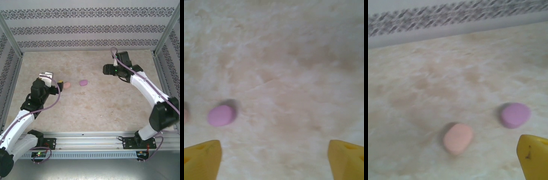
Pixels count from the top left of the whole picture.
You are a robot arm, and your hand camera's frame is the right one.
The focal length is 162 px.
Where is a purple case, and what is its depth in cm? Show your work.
Position in the image: (515, 115)
Opposite edges: (514, 102), (514, 128)
Size in pixels = 128 - 102 = 26 px
Real size ≈ 5.2 cm
Depth = focal length · real size / size in pixels = 162 · 5.2 / 26 = 32.4 cm
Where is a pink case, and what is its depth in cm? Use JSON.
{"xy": [458, 138], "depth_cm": 29.0}
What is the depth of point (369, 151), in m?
0.307
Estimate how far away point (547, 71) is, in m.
0.424
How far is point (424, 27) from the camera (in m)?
0.538
